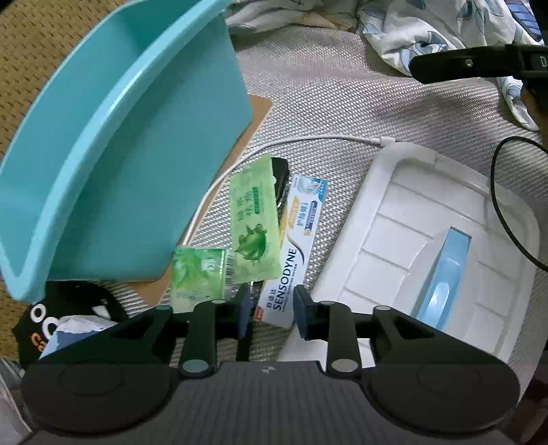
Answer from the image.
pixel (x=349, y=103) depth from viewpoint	237 mm
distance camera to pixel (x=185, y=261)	212 mm
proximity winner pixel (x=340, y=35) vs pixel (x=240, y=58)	Pixel (x=340, y=35)
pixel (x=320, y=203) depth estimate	206 mm
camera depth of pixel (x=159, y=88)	127 mm
